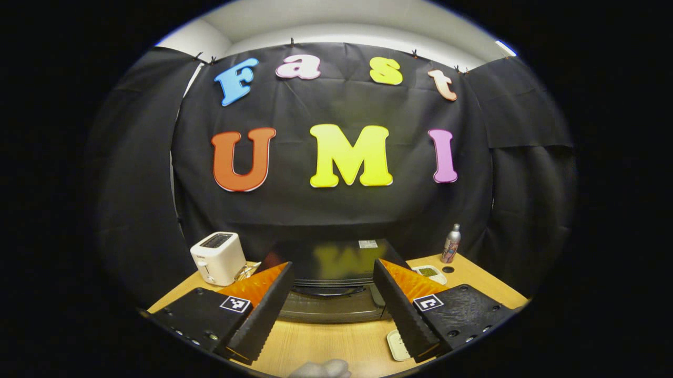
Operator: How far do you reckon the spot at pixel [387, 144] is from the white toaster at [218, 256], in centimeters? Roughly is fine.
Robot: 76 cm
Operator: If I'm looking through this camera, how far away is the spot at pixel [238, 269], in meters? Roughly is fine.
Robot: 0.46 m
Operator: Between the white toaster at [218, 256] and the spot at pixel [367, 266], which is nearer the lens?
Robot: the spot at pixel [367, 266]
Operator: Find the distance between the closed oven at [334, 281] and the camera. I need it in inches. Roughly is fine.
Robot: 10 in
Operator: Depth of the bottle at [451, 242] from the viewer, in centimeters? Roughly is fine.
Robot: 48 cm
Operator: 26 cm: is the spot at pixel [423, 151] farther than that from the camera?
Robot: yes
